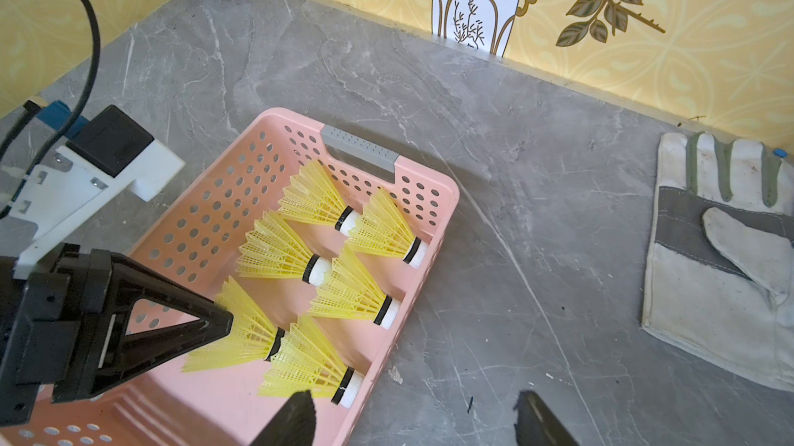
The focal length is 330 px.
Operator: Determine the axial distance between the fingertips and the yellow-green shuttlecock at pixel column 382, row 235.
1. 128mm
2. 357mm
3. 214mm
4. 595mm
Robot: 3.
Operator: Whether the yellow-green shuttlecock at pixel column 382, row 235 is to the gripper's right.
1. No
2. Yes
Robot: 1.
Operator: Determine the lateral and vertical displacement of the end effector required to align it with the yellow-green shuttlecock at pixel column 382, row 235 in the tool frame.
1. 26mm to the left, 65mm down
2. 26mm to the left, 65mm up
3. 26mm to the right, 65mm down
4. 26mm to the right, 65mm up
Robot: 1.
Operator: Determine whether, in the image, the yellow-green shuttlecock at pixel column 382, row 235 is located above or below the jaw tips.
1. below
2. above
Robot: 2.
